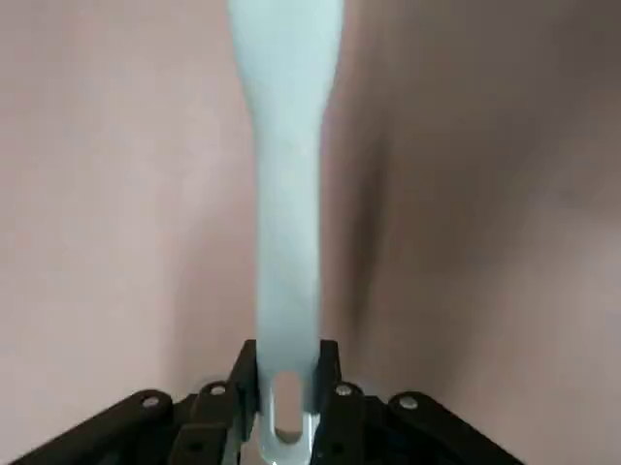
pixel 85,364 to pixel 224,421 depth separation (m) = 0.27
pixel 107,323 to pixel 285,183 depth separation (m) = 0.22
Euclidean distance pixel 61,360 to pixel 104,376 (m) = 0.04
estimated 3D distance, pixel 85,364 to pixel 107,323 (m) = 0.06
lens-to-pixel 104,376 distance (m) = 0.37
viewer distance to pixel 77,387 (m) = 0.38
depth to pixel 61,360 (m) = 0.37
